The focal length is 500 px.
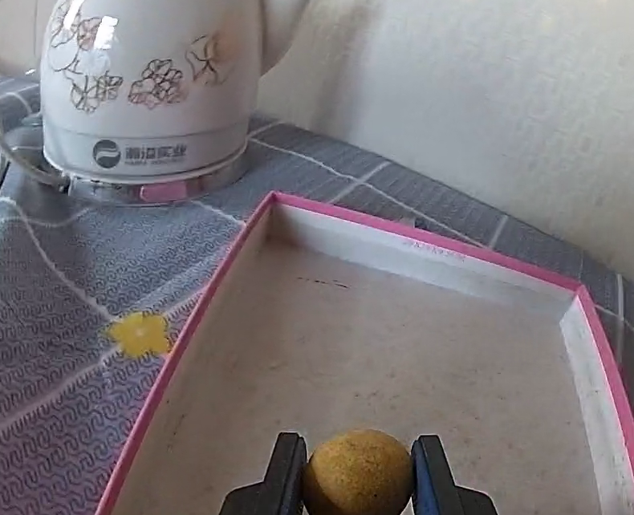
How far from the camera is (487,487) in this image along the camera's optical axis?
0.174 metres

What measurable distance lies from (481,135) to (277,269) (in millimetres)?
218

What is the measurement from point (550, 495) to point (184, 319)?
179 millimetres

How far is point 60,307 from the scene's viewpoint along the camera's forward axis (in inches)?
8.02

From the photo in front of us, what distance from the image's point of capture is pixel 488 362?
23.4cm

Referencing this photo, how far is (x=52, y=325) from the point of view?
0.192 m

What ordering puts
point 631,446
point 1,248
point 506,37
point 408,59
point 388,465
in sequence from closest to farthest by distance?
point 388,465 → point 631,446 → point 1,248 → point 506,37 → point 408,59

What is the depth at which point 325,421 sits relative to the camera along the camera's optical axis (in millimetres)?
189

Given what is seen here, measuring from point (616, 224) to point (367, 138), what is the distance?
0.225 metres

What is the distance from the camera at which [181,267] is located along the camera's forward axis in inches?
9.80

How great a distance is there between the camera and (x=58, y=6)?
0.799 feet

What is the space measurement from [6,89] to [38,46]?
253mm

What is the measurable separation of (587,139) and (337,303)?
24.4cm

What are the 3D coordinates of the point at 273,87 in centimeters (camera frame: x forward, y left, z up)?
(44.6, 4.2, 16.0)

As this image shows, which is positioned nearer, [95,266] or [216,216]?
[95,266]

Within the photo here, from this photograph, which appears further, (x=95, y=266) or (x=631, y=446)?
(x=95, y=266)

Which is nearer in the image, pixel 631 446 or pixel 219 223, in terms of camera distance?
pixel 631 446

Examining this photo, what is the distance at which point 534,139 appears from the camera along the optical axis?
35.5 centimetres

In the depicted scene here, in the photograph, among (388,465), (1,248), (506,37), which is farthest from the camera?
(506,37)

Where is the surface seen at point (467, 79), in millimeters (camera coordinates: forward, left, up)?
(361, -115, 144)

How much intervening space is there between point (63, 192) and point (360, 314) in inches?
8.03

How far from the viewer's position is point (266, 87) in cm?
44.9

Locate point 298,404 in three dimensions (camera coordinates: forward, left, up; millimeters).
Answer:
(193, 8, -59)
